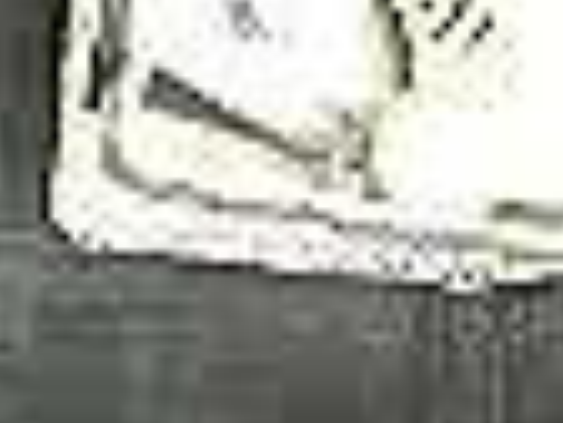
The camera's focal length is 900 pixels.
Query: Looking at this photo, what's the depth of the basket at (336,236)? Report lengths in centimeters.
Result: ~60.6 cm
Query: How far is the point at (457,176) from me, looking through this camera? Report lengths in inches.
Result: ~22.2 in
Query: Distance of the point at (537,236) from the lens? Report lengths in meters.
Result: ~0.619 m
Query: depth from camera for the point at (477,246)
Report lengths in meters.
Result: ~0.627 m
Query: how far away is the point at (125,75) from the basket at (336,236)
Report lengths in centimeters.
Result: ~18.4 cm
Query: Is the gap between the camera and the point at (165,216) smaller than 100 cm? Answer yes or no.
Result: yes
